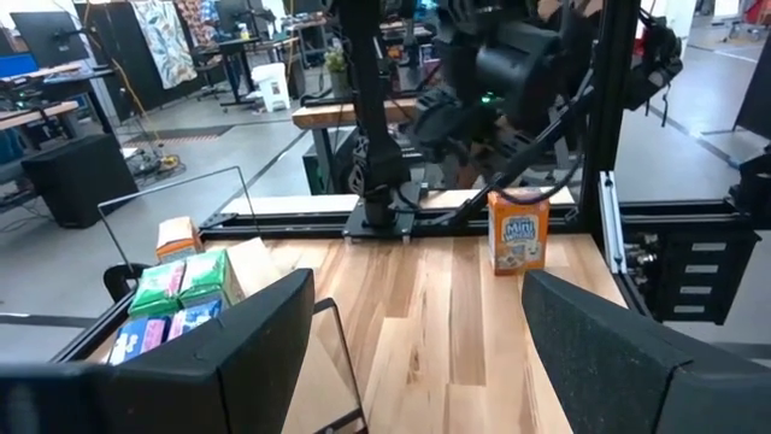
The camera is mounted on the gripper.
(1) Tell me the up/down offset of the green box at pixel column 157, row 301 relative to the end effector's line of sight in the wrist image. Report lengths in cm. Format: JSON Count down as positive.
Solution: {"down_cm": 13.6}
(2) How much reach is still needed along the approach axis to get level with the green box at pixel column 157, row 301 in cm? Format: JSON
Solution: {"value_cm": 21.0}
(3) Exercise: find the lateral displacement from the fingertips to the green box at pixel column 157, row 301. Report lengths in cm. Format: JSON Positive means right.
Solution: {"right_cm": -22.2}
